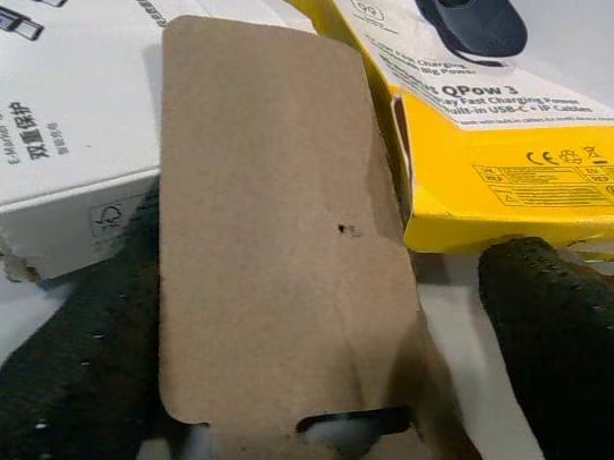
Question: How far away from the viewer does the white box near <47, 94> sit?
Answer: Approximately 9.3cm

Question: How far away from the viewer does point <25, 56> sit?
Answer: Approximately 9.7cm

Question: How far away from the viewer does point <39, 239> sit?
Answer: Approximately 8.6cm

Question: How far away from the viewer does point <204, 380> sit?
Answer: Approximately 7.9cm

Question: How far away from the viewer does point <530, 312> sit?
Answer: Approximately 8.1cm

